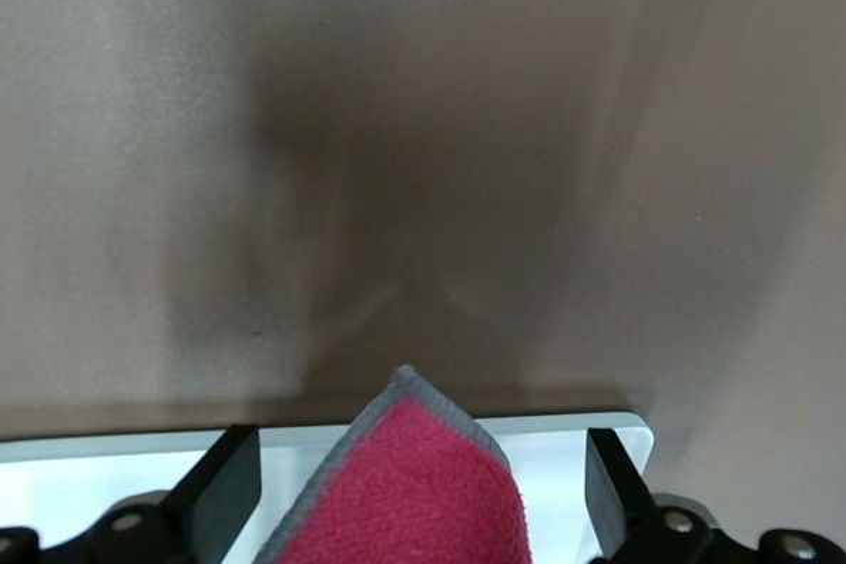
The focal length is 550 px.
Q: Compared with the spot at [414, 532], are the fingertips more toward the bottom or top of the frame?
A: top
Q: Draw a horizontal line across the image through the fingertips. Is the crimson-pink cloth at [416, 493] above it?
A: no
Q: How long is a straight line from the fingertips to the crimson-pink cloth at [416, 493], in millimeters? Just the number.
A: 27
